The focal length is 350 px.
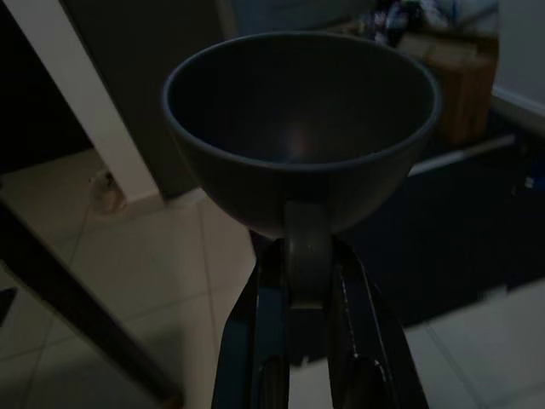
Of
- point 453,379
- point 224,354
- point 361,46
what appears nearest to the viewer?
point 224,354

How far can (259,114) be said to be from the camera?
0.17 metres

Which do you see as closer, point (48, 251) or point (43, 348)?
point (48, 251)

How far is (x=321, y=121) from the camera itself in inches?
6.60

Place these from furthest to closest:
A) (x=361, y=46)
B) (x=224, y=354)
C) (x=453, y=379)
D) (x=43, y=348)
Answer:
(x=43, y=348), (x=453, y=379), (x=361, y=46), (x=224, y=354)

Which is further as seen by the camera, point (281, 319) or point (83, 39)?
point (83, 39)

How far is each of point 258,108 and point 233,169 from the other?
0.08 metres

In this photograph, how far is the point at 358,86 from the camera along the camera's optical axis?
0.15m

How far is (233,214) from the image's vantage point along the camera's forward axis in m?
0.12

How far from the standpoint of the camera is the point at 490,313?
86.8 cm

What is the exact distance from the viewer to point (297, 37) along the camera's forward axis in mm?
150

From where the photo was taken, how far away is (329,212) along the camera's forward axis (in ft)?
0.33

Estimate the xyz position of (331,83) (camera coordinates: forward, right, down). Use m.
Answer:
(0.157, 0.025, -0.053)

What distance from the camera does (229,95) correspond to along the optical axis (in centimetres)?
15.4

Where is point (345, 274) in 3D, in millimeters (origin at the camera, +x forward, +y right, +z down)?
(82, 16, 17)

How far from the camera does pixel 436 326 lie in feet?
2.85

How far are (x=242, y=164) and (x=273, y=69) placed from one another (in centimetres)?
8.6

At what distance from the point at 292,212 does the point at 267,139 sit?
0.281 ft

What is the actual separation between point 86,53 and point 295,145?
122.7 centimetres

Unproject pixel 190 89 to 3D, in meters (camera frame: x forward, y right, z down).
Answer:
(0.133, -0.033, -0.043)

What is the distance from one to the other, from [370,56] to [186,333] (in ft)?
3.26

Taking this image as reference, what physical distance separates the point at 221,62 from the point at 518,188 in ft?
4.36

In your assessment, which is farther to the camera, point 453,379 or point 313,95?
point 453,379
